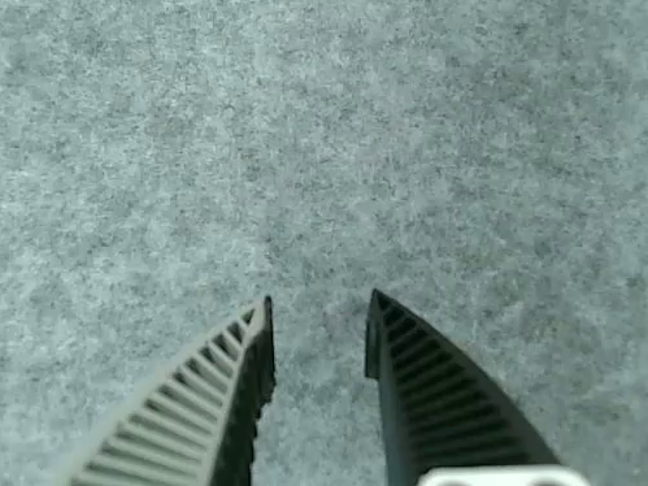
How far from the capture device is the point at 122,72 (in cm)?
15.5

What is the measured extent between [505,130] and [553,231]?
30 mm

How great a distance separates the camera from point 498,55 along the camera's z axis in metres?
0.16

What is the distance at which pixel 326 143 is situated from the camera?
6.09 inches

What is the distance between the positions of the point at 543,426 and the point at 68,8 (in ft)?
0.54

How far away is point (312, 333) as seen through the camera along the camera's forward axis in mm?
147

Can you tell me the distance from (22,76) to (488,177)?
0.408ft

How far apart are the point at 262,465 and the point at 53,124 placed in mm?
100

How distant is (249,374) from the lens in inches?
4.34

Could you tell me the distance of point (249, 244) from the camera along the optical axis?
14.9cm

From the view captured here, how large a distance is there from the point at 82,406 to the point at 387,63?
11.6cm

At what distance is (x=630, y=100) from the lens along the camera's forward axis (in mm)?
163

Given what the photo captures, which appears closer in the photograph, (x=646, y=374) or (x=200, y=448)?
(x=200, y=448)

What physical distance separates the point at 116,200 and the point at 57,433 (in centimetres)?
5.7

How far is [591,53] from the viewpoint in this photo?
6.45 inches

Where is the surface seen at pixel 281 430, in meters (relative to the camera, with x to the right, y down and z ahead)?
(-0.010, 0.045, 0.144)

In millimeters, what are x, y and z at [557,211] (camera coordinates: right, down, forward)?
(63, -9, 159)

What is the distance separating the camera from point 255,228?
0.491 feet

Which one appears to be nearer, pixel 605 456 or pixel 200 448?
pixel 200 448

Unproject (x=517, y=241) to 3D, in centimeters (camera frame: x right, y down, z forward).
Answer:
(5.1, -0.1, 15.7)

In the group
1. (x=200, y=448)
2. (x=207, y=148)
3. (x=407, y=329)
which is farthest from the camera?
(x=207, y=148)

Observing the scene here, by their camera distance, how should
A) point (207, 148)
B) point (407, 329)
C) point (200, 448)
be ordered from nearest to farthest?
point (200, 448) → point (407, 329) → point (207, 148)
